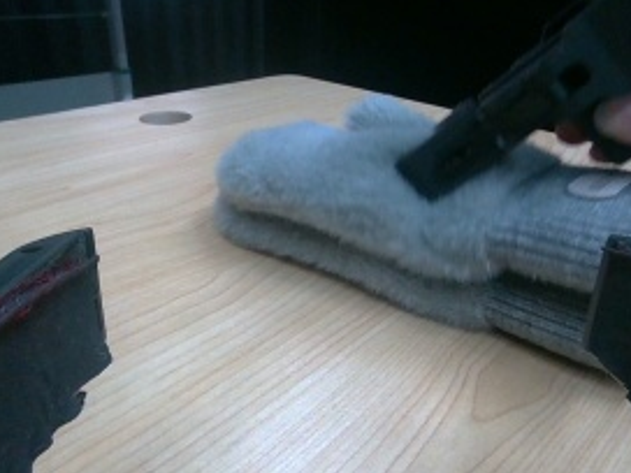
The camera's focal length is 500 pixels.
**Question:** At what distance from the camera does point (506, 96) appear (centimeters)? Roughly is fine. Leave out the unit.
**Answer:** 17

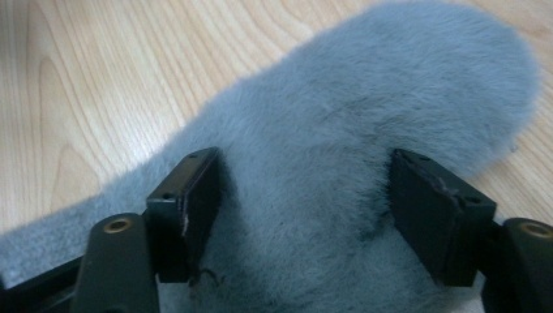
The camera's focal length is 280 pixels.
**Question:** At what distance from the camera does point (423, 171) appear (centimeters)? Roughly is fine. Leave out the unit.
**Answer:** 8

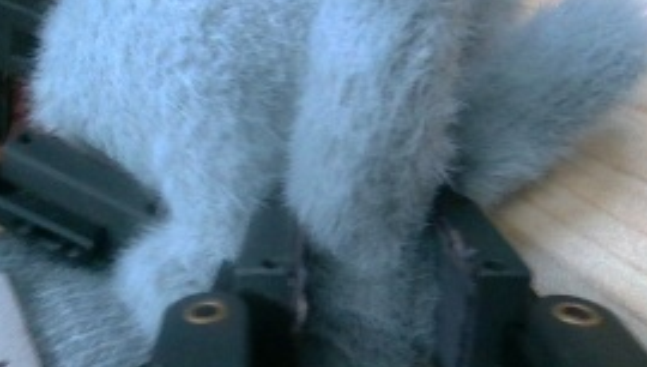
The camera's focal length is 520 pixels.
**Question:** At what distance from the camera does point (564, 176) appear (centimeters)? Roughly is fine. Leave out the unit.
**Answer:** 11

